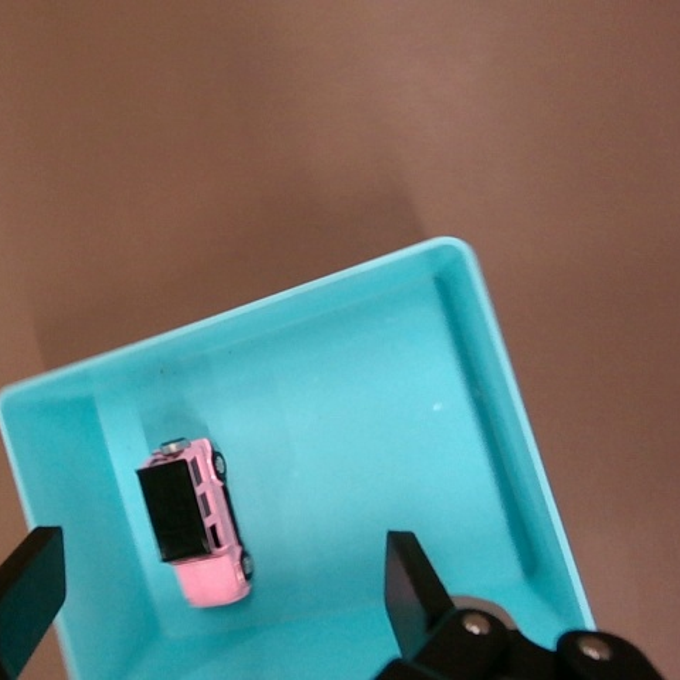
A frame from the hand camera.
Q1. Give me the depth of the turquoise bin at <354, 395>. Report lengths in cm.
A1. 40.1 cm.

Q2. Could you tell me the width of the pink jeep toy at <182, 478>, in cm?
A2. 5.8 cm.

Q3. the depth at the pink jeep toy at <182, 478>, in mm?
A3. 384 mm.

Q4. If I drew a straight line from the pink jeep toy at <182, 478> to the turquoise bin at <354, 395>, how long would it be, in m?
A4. 0.137 m.

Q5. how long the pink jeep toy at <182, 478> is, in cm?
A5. 12.7 cm.

